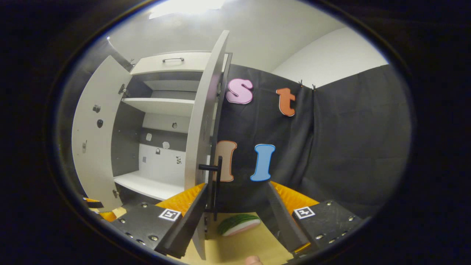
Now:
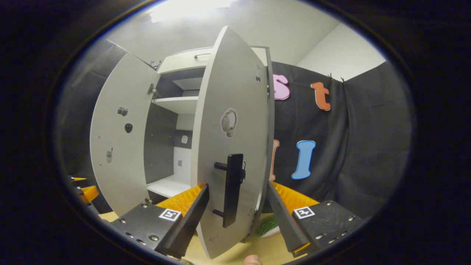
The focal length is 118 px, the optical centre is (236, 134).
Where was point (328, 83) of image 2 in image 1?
[296, 89]
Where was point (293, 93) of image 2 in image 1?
[256, 98]
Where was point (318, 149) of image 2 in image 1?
[278, 153]
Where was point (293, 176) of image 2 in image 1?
[252, 177]
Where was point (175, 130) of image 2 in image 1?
[141, 127]
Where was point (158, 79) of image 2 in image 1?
[129, 79]
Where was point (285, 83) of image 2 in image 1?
[250, 88]
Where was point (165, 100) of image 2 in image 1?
[135, 100]
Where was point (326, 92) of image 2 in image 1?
[292, 98]
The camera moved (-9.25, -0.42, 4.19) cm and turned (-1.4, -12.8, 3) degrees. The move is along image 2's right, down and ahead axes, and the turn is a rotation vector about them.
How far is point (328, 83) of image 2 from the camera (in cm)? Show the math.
Match in image 1: (296, 89)
Lens distortion: too large to triangulate
Depth by eye ≈ 67.4 cm
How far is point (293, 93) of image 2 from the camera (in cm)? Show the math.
Match in image 1: (256, 98)
Lens distortion: too large to triangulate
Depth by eye ≈ 69.1 cm
